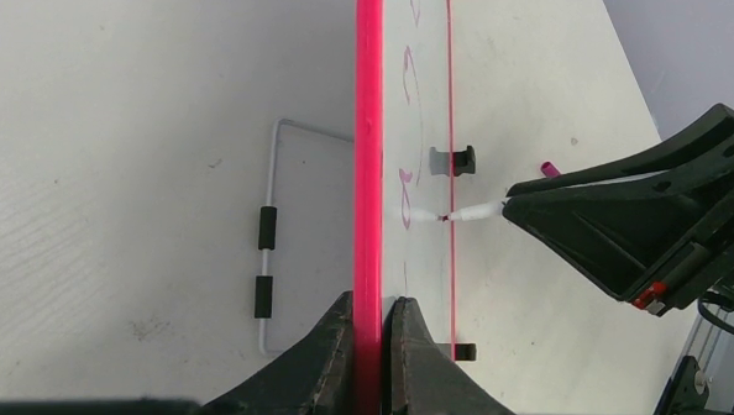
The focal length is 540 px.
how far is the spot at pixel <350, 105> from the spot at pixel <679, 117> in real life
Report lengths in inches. 20.9
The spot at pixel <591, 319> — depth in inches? 21.1
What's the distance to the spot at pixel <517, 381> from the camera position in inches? 18.1
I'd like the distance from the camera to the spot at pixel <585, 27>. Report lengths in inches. 23.8
